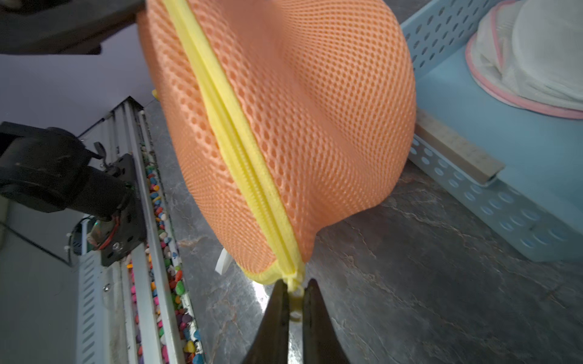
Query: what depth is the spot at (259, 315) at
Result: 20.9 centimeters
Query: what depth is the spot at (168, 252) at
Result: 29.6 centimeters
Query: what depth is the spot at (158, 164) at
Result: 37.0 centimeters
